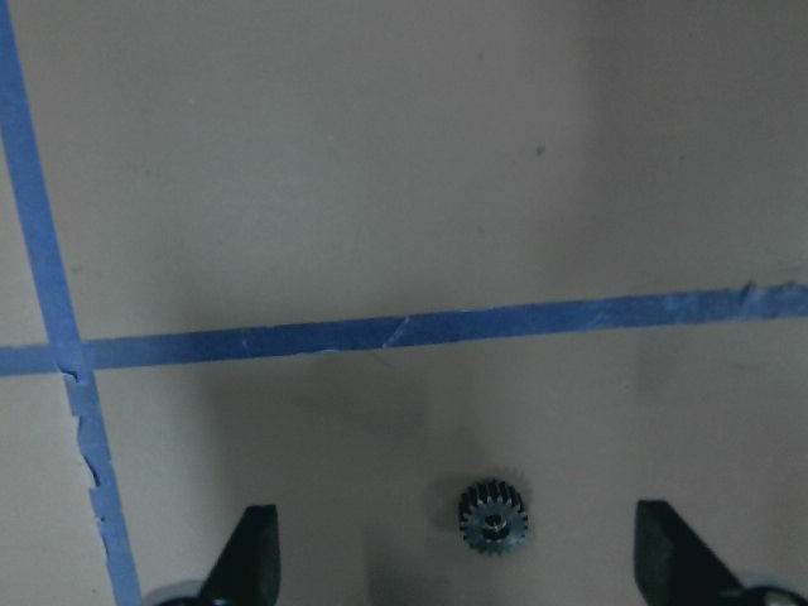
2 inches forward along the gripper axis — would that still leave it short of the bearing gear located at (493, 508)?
no

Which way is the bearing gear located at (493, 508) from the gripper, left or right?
right

